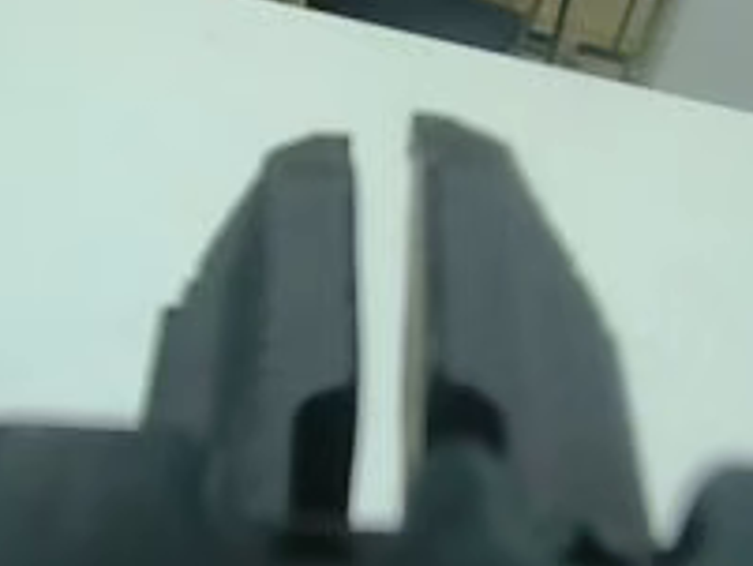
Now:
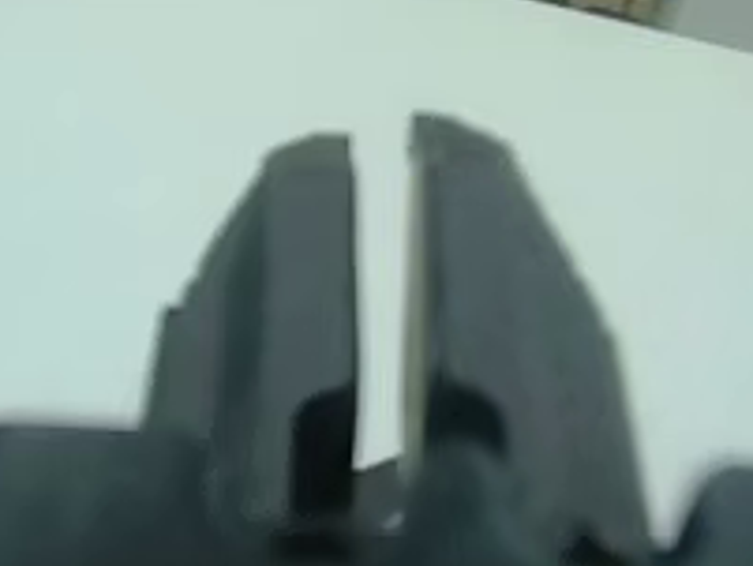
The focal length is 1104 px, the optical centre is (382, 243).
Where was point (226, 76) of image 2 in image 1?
[209, 148]
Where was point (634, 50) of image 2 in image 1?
[617, 107]
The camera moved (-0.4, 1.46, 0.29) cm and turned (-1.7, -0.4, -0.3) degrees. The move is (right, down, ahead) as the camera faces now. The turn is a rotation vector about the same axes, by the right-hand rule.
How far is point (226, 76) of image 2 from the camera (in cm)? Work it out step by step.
Match in image 1: (209, 148)
Lens distortion: small
Without the rotation = (209, 148) rotated by (1.7, 0.4, 0.3) degrees = (217, 114)
Parallax in y = 114 - 76 = 38 px
Pixels from centre = 114 - 243 = -129 px
Depth = (focal length × move down - pixels from centre × move ahead) / parallax = (1104 × 1.46 - (-129) × 0.29) / 38 = (1611.84 - (-37.41)) / 38 = 1649.25 / 38 = 43.4 cm
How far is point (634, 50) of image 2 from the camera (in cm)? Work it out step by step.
Match in image 1: (617, 107)
Lens distortion: small
Without the rotation = (617, 107) rotated by (1.7, 0.4, 0.3) degrees = (627, 75)
Parallax in y = 75 - 50 = 25 px
Pixels from centre = 75 - 243 = -168 px
Depth = (focal length × move down - pixels from centre × move ahead) / parallax = (1104 × 1.46 - (-168) × 0.29) / 25 = (1611.84 - (-48.72)) / 25 = 1660.56 / 25 = 66.4 cm
